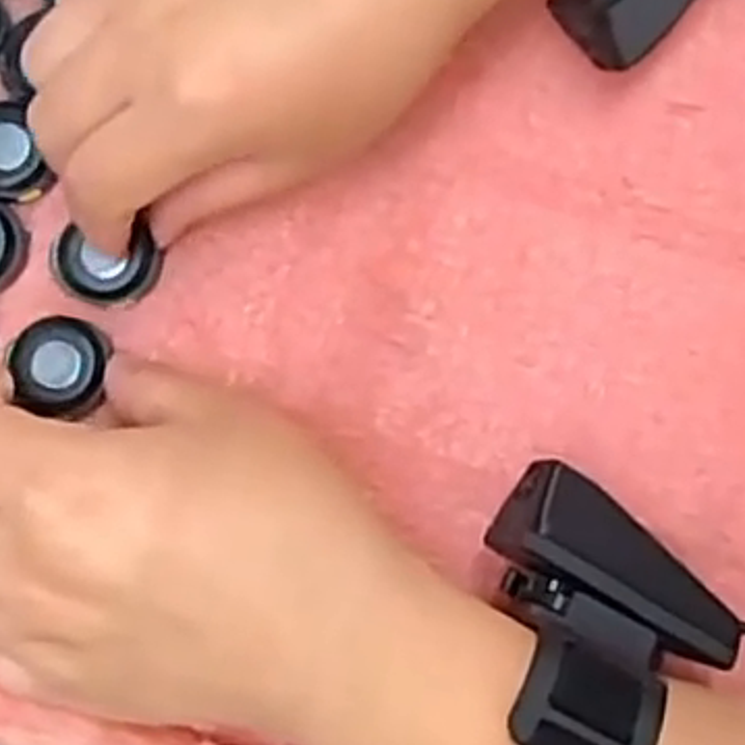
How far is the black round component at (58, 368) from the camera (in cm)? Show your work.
Edge pixels: (58, 316), (58, 420)
Actual size: about 3.0 cm
Apparent size = 420 - 316 = 104 px
Focal length: about 1270 px
Distance = focal length * actual size / apparent size = 1270 * 3.0 / 104 = 36.6 cm
